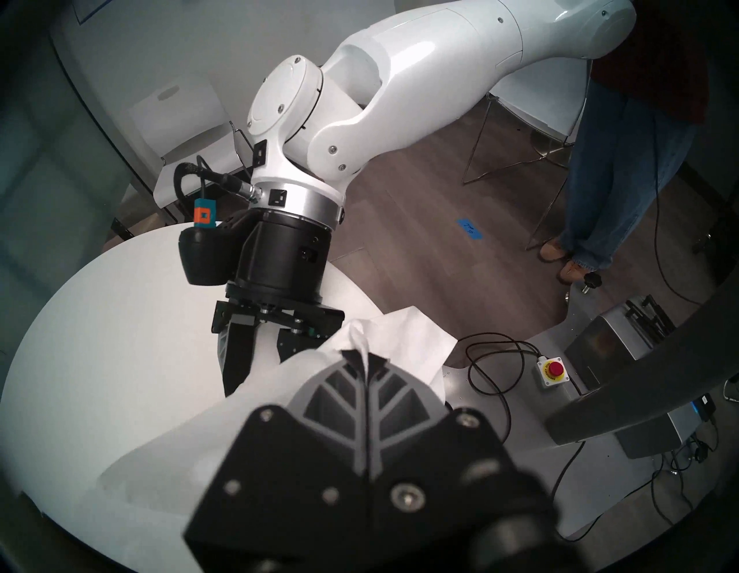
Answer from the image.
Input: What distance is the spot at <264, 210> from the camera at? Roughly is fine. Write numbers in words.
Output: twenty centimetres
Input: Need depth of the spot at <615, 267> from the camera. Roughly is fine. Write numbers in words.
Output: one hundred one centimetres
Input: is the spot at <528, 460> more distant from the lens than the spot at <123, 215>
Output: no
Input: the depth at the spot at <371, 52>? Roughly is fine. Write numbers in words.
Output: nineteen centimetres
Input: Say the depth of the spot at <318, 131>. Roughly is fine. Write numbers in words.
Output: twenty centimetres
Input: The spot at <318, 131> to the spot at <371, 52>, how far? Roughly is fine. Write numbers in words.
Output: seven centimetres
Input: Along the viewing direction, how far away is the spot at <296, 160>? Roughly is fine. Write numbers in words.
Output: twenty-two centimetres
Input: Kindly provide the distance between the spot at <615, 267> and the spot at <123, 215>. Roughly is fine. Write numbers in words.
Output: two hundred eighty centimetres
